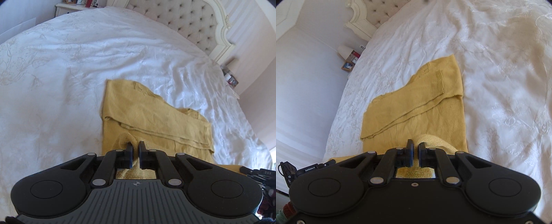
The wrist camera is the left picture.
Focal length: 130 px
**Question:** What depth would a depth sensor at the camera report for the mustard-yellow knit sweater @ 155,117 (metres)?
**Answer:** 0.381 m, roughly.

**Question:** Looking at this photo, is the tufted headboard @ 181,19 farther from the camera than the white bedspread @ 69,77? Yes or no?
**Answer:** yes

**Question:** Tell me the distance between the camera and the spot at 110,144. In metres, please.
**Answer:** Close to 0.277 m.

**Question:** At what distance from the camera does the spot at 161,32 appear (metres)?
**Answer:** The camera is 1.030 m from the spot at 161,32.

